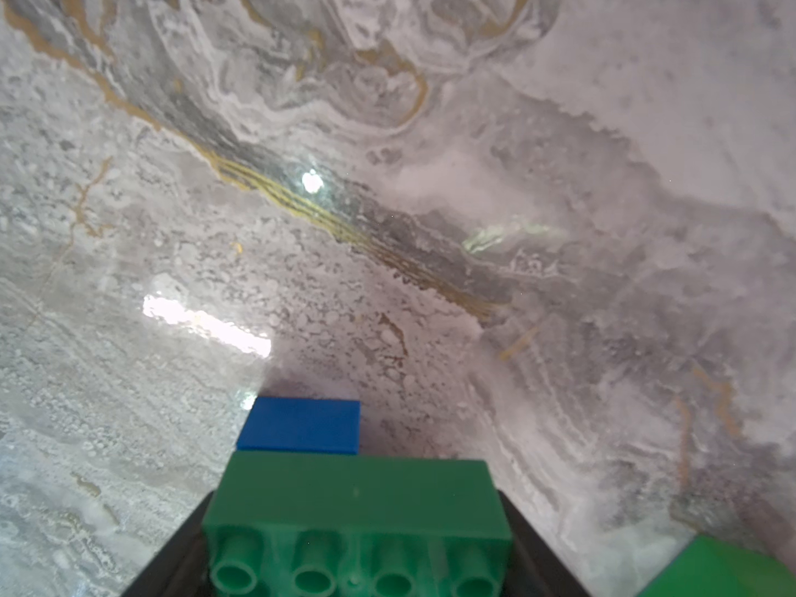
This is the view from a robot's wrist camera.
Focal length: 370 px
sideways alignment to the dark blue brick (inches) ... 0.6 to the left
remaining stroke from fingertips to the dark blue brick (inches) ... 0.5
